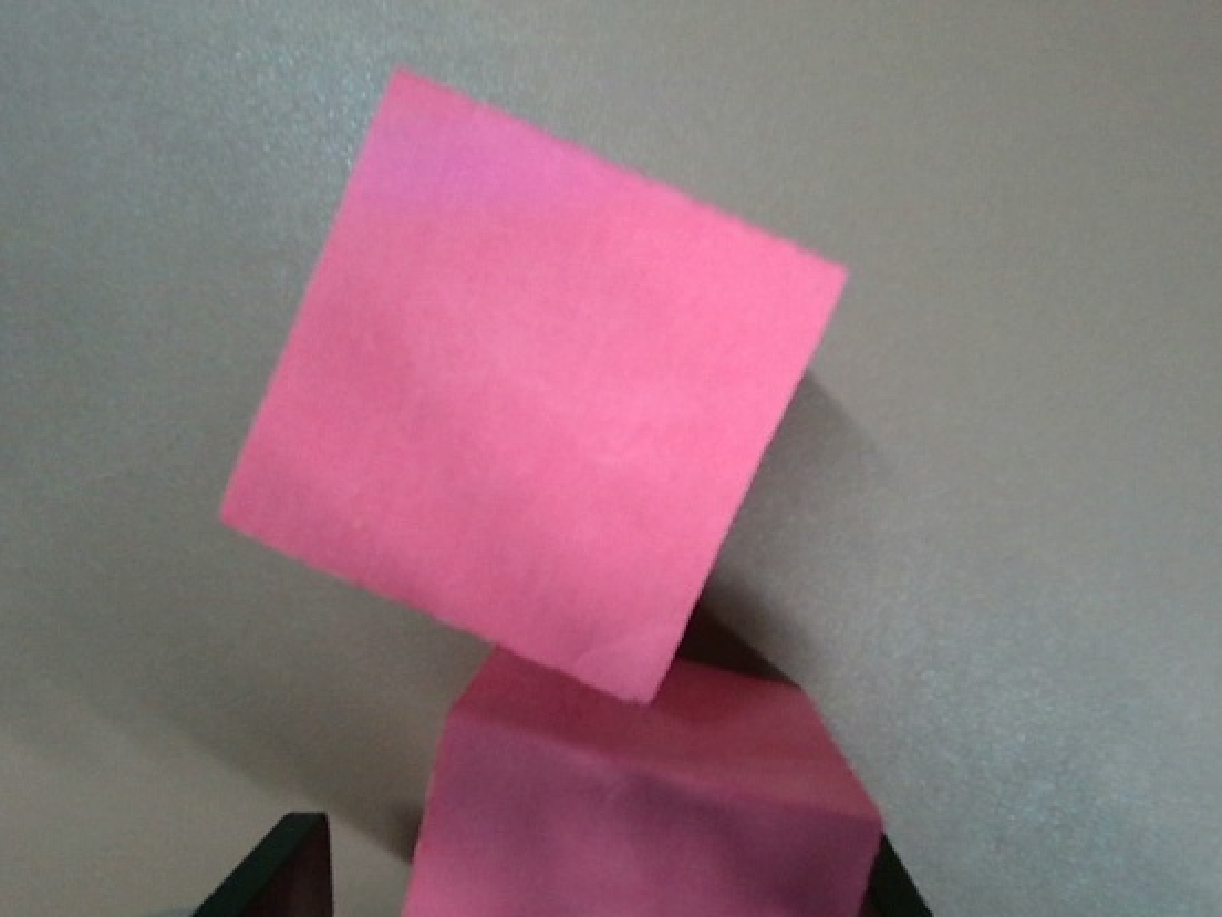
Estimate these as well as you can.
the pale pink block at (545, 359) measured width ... 58 mm
